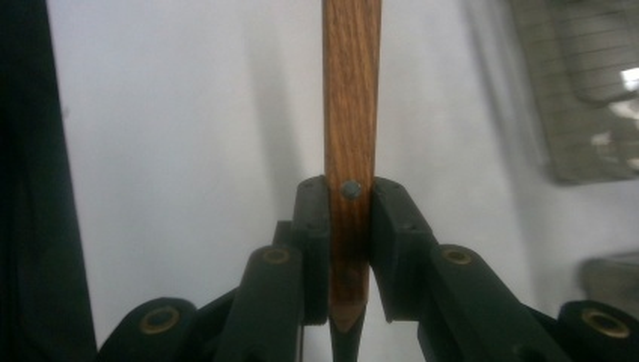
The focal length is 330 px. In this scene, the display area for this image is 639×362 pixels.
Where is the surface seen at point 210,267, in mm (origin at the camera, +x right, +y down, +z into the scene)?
(-53, 42, 158)

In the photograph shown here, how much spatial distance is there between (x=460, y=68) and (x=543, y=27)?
41mm

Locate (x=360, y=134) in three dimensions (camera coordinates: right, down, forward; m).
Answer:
(0.011, -0.012, 0.083)

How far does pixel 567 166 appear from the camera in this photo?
0.531 feet

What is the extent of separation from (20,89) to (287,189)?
13.9cm

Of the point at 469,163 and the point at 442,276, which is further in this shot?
the point at 469,163

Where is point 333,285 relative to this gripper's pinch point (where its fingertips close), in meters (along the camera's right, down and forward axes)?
(-0.005, 0.024, -0.018)

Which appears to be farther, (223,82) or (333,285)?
(223,82)

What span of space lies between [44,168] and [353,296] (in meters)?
0.16

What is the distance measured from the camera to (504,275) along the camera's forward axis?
16.8cm

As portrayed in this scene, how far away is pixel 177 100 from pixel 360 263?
0.13 m

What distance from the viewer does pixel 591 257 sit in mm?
173

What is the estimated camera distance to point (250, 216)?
16.2 cm

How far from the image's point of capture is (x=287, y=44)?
0.17 meters

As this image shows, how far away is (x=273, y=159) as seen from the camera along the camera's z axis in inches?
6.49

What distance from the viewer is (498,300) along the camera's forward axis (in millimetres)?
55

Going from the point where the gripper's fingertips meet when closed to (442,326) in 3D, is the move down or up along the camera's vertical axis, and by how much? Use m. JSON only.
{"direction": "down", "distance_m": 0.021}

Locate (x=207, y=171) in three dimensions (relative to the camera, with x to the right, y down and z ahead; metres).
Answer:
(-0.055, -0.005, 0.162)

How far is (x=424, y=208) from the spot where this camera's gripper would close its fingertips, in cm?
7.3

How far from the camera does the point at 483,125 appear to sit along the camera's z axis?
175mm

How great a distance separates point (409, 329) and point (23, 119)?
0.22 meters

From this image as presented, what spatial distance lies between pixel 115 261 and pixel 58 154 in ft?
0.20

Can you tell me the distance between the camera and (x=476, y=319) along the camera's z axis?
51mm

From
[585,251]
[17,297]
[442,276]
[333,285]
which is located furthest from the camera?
[585,251]

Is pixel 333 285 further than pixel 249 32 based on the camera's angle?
No

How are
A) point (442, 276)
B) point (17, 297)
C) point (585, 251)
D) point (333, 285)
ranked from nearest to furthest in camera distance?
point (442, 276)
point (333, 285)
point (17, 297)
point (585, 251)

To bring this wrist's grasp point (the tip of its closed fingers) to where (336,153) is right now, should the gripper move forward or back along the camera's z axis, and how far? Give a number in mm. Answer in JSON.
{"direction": "back", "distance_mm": 28}
